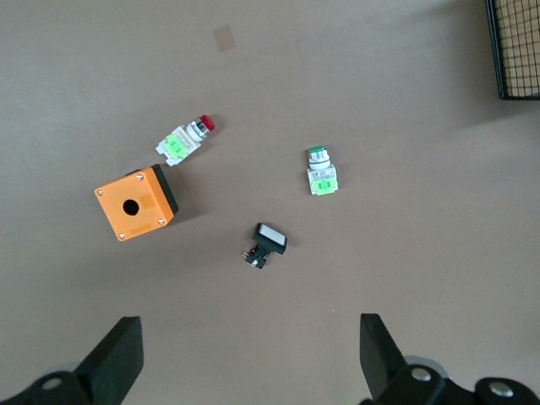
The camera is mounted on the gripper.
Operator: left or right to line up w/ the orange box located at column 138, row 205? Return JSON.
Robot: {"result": "left"}
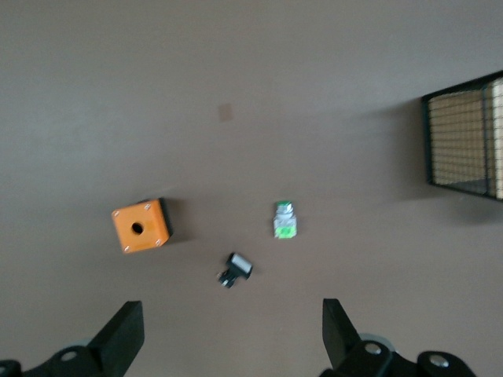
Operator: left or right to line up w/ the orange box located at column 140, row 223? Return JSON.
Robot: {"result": "left"}
